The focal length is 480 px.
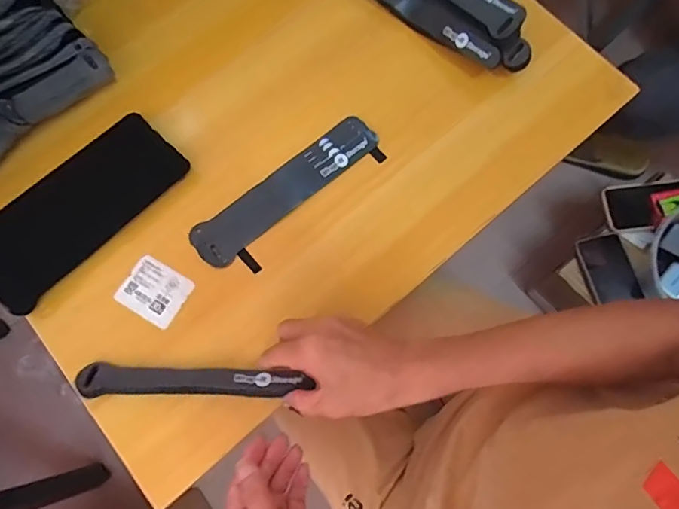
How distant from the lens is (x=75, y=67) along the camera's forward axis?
438mm

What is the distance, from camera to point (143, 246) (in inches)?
18.05

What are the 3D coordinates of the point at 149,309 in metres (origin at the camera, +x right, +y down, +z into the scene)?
(-0.171, 0.050, 0.438)

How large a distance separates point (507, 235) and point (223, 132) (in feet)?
2.083

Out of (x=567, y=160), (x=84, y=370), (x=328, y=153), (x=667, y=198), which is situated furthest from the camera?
(x=567, y=160)

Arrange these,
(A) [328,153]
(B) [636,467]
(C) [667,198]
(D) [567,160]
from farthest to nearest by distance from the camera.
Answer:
(D) [567,160] > (C) [667,198] > (A) [328,153] > (B) [636,467]

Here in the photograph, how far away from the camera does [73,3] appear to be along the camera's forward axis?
1.702ft

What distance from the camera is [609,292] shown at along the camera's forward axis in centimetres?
78.8

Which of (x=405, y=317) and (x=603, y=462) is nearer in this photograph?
(x=603, y=462)

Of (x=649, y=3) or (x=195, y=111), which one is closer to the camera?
(x=195, y=111)

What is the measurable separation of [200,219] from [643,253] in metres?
0.688

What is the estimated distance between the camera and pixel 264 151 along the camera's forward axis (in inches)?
18.78

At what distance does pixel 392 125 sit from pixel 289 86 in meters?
0.124

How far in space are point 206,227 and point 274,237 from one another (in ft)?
0.211

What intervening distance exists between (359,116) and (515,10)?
0.598 ft

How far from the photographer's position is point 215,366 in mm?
408

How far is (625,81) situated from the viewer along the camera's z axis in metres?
0.472

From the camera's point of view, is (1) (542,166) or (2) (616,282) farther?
(2) (616,282)

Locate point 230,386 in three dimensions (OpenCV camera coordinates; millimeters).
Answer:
(-89, 108, 394)

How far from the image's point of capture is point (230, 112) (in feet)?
1.653

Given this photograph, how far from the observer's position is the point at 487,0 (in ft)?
1.514

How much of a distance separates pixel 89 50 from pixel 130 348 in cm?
27.0

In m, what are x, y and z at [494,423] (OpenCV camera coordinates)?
(0.122, 0.133, 0.367)
